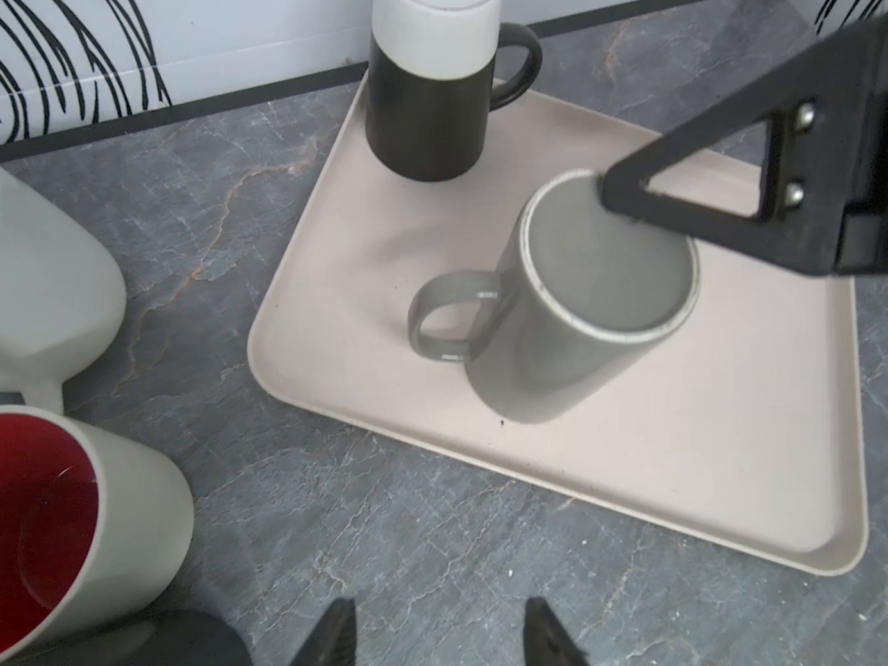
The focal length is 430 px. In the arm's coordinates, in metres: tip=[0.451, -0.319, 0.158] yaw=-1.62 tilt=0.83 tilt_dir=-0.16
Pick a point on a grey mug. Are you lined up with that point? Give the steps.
Grey mug: at (555, 340)
Going straight down, the gripper lands at: (404, 574)
Error right in the picture ≈ 0.054 m
Error up in the picture ≈ 0.085 m
Picture right, in the arm's axes = (cos(yaw), sin(yaw)) = (cos(-1.62), sin(-1.62)) = (-0.049, -0.999)
Picture up, in the arm's axes = (-sin(yaw), cos(yaw)) = (0.999, -0.049)
Move = error right × picture right + error up × picture up = 0.054 × (-0.049, -0.999) + 0.085 × (0.999, -0.049) = (0.082, -0.058) m
Goal = tip + move = (0.451, -0.319) + (0.082, -0.058) = (0.533, -0.377) m
Length of the move = √(0.082² + (-0.058)²) = 0.100 m
Lined up (within 0.02 m)? 0.100 ≥ 0.02, so no
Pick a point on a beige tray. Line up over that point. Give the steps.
Beige tray: at (696, 458)
Going straight down, the gripper lands at: (404, 574)
Error right in the picture ≈ 0.180 m
Error up in the picture ≈ 0.058 m
Picture right, in the arm's axes = (cos(yaw), sin(yaw)) = (cos(-1.62), sin(-1.62)) = (-0.049, -0.999)
Picture up, in the arm's axes = (-sin(yaw), cos(yaw)) = (0.999, -0.049)
Move = error right × picture right + error up × picture up = 0.180 × (-0.049, -0.999) + 0.058 × (0.999, -0.049) = (0.049, -0.183) m
Goal = tip + move = (0.451, -0.319) + (0.049, -0.183) = (0.500, -0.502) m
Length of the move = √(0.049² + (-0.183)²) = 0.189 m
Lined up to begin with (within 0.02 m)? 0.189 ≥ 0.02, so no
